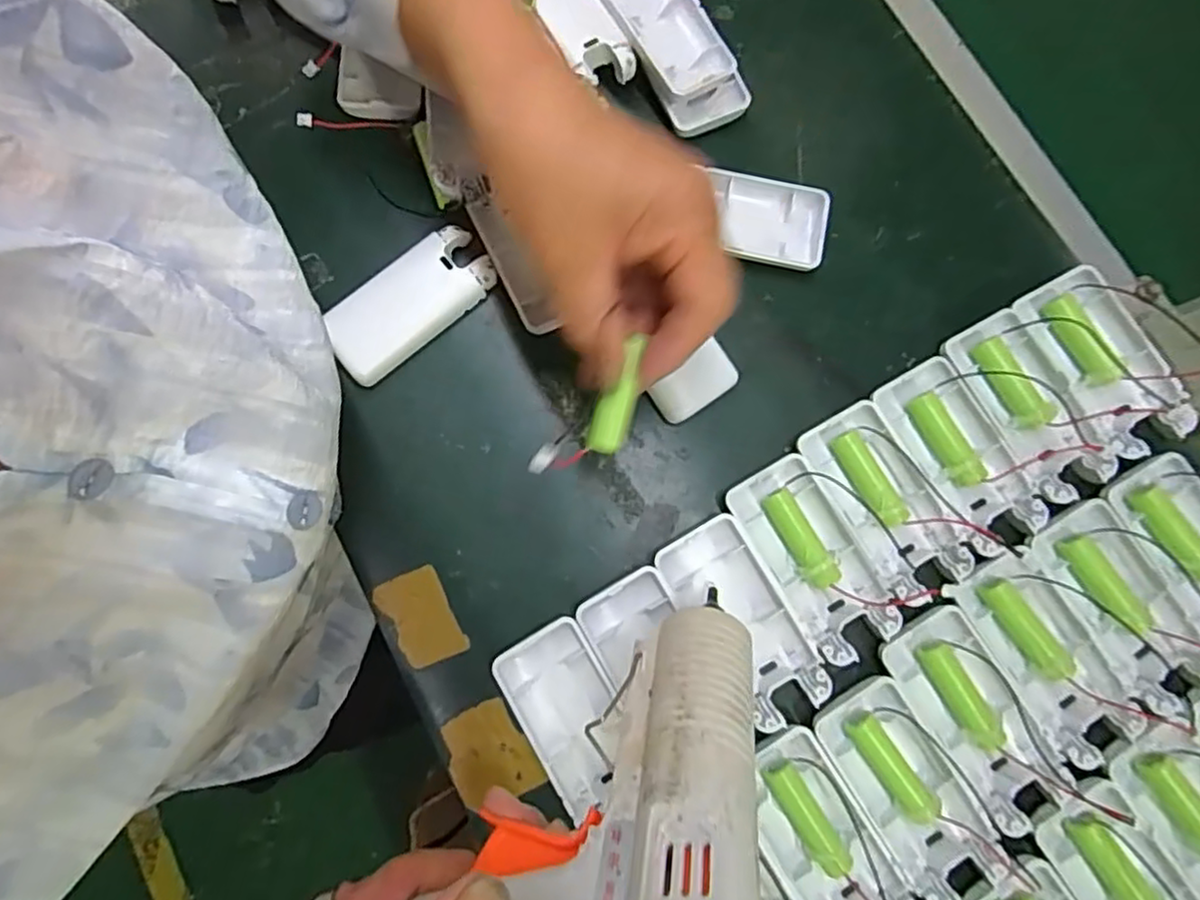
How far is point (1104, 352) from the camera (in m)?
0.33
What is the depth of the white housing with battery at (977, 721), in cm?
30.9
